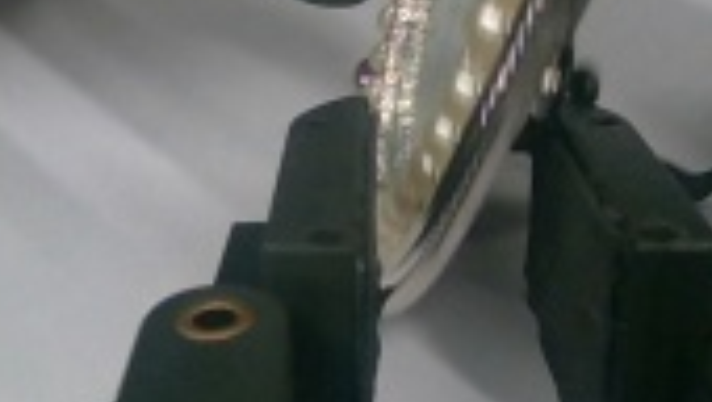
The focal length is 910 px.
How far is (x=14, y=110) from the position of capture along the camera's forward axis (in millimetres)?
222

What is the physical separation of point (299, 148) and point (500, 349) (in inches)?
3.41

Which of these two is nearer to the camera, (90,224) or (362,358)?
(362,358)

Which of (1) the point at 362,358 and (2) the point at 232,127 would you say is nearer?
(1) the point at 362,358

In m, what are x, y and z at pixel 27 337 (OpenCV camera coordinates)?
(-0.064, 0.026, 0.183)

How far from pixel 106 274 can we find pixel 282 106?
0.054m

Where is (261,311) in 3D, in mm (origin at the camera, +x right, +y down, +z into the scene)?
(-7, 8, 71)

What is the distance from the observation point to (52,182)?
0.207 meters

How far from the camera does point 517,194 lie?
0.189 metres

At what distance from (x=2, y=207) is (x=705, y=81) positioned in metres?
0.158

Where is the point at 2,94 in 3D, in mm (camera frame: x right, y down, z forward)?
(-88, -27, 226)

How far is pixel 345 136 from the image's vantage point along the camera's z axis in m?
0.096

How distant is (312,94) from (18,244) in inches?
2.83

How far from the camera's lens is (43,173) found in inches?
8.21

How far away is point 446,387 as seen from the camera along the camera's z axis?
0.541 ft

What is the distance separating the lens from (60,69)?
0.229 metres

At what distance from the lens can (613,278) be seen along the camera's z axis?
0.244 feet

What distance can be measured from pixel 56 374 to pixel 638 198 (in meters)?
0.131

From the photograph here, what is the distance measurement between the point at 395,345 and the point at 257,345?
0.349 feet

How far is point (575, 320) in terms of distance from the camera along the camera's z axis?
84 mm
